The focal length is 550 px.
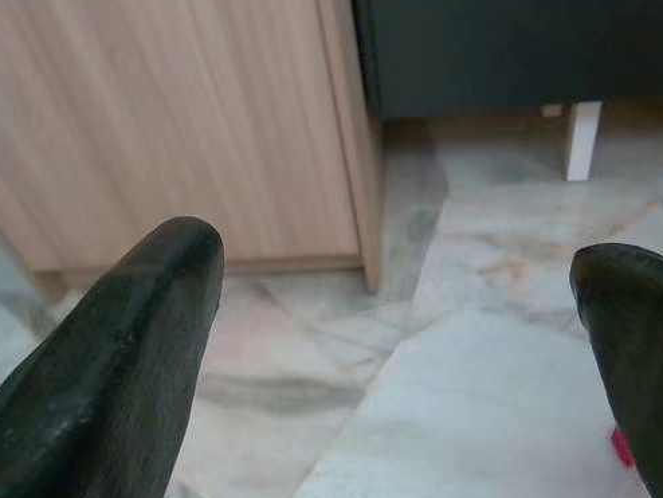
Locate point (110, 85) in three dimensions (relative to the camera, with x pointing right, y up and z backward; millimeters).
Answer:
(-262, 195, -647)

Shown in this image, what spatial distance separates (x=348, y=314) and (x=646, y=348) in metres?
0.768

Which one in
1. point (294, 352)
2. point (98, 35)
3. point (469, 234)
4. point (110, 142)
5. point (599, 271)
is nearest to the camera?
point (599, 271)

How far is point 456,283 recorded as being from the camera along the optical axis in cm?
85.2

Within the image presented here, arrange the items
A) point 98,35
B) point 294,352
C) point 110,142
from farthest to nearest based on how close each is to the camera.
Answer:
point 294,352 > point 110,142 > point 98,35

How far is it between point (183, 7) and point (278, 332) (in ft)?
1.551

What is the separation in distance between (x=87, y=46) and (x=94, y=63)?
0.021 metres

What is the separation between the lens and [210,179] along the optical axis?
73.4cm

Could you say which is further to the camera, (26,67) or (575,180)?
(575,180)

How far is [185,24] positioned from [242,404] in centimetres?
48.7

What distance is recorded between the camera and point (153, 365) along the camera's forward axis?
71 millimetres

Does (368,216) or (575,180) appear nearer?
(368,216)

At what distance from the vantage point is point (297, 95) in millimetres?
634

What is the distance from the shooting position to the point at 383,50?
2.471ft

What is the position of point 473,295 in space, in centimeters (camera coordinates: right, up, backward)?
(21.8, -7.2, -82.8)

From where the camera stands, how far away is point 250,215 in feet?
2.541

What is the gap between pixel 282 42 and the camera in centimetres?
58.9

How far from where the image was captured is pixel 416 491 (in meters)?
0.630

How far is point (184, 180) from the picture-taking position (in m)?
0.740

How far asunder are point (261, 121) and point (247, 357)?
1.148 feet

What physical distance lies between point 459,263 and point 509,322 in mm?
140

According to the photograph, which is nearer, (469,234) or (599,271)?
(599,271)

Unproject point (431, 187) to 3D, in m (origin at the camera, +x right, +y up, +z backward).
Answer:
(0.195, 0.121, -1.047)
